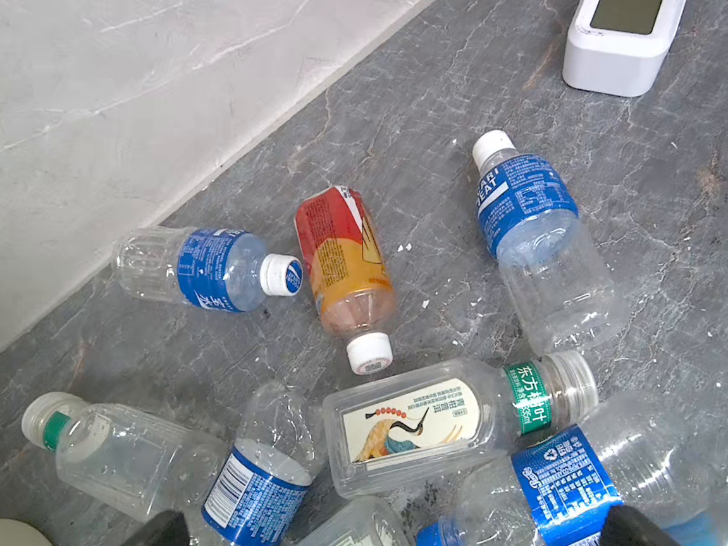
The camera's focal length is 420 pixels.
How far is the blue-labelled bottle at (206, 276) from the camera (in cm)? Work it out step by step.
Physical size ≈ 6.0 cm
Edges: (203, 308), (212, 229)
Apparent size = √((212 − 203)² + (308 − 229)²) = 80 px
Depth = focal length × physical size ÷ apparent size = 420 × 6.0 ÷ 80 = 31.5 cm
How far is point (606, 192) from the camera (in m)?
0.33
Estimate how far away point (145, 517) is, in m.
0.27
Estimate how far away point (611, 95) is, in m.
0.37
